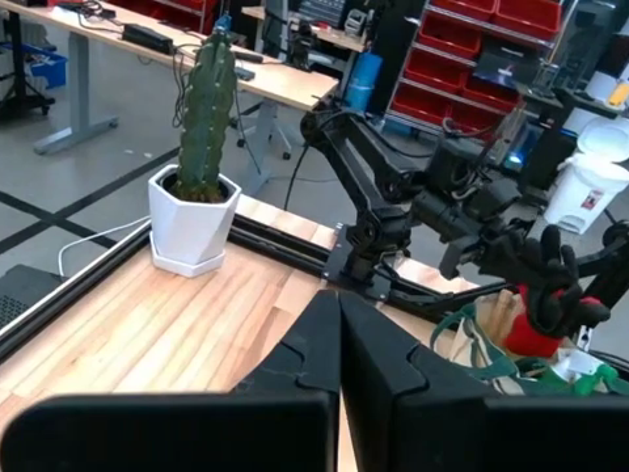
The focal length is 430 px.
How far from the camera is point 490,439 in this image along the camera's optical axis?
0.036 m

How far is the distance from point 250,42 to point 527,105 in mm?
2535

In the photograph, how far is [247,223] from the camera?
843 mm

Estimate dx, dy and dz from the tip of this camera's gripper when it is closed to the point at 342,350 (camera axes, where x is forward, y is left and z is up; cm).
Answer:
(-2.7, 0.1, -0.2)

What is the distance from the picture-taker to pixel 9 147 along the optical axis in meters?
2.422

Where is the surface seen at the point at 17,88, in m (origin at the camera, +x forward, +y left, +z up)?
(2.593, 1.875, 0.931)

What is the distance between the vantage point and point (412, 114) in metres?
4.316

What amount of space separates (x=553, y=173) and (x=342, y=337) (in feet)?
13.901

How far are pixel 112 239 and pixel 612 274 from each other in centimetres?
197.3

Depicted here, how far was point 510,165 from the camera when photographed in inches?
160.26

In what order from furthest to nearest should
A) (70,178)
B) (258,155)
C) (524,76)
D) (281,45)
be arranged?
(524,76), (281,45), (258,155), (70,178)

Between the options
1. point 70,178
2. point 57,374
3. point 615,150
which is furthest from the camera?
point 615,150

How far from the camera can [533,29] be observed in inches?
154.25

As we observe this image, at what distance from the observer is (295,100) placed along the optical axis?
1.973 m

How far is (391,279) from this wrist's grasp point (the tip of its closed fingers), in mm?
703

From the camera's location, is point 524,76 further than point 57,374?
Yes

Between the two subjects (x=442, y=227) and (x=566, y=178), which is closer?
(x=442, y=227)

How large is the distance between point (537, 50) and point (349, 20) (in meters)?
1.803

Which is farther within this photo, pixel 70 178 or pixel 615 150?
pixel 615 150

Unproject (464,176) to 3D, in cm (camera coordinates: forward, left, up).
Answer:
(58.8, -20.5, 8.2)

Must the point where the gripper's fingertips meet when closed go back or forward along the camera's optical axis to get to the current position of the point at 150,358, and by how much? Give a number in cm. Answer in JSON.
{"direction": "forward", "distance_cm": 43.6}

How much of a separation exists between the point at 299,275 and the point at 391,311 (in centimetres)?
17.7

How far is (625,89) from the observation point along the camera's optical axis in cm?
338.7

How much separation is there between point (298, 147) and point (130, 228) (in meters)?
1.680

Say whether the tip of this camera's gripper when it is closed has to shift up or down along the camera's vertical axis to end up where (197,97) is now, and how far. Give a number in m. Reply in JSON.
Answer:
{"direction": "up", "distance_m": 0.208}

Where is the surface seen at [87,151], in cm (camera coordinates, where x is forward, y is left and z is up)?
(263.8, 144.7, 53.8)

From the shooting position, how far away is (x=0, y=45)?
2.419m
